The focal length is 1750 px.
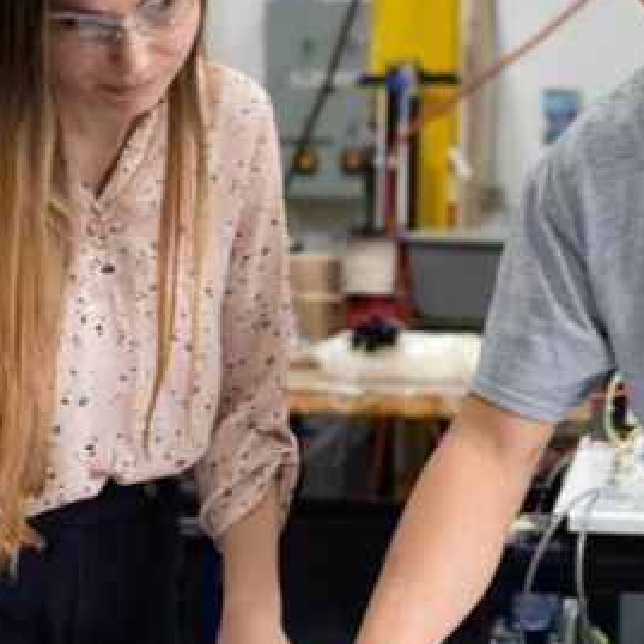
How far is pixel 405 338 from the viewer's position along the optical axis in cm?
317

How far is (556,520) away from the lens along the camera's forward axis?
1.93 m

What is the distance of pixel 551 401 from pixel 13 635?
0.38 meters

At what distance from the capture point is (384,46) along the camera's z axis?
4369 millimetres

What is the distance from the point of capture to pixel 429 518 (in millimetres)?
1086

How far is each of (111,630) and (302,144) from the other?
3.20 meters

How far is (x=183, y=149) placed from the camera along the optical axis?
115 cm

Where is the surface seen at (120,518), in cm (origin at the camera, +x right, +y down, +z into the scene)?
(-13, 13, 119)

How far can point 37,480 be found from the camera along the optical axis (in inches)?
44.7

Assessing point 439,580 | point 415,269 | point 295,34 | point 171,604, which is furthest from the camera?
point 295,34

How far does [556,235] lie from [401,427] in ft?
7.11

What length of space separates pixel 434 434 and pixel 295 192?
2.38 metres

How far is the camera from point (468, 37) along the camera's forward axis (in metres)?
4.86

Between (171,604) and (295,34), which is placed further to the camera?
(295,34)

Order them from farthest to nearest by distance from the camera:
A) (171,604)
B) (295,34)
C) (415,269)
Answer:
(295,34)
(415,269)
(171,604)

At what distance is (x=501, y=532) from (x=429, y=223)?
11.7ft

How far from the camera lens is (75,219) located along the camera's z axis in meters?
1.14

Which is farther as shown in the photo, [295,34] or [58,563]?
[295,34]

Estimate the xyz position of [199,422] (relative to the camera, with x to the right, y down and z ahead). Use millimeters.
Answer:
(-81, 67, 1191)

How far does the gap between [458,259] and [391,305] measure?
0.47 m

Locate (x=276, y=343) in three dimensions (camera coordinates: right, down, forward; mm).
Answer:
(-31, 15, 1216)

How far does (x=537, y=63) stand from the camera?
5.81 m

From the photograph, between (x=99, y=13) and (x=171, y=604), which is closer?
(x=99, y=13)
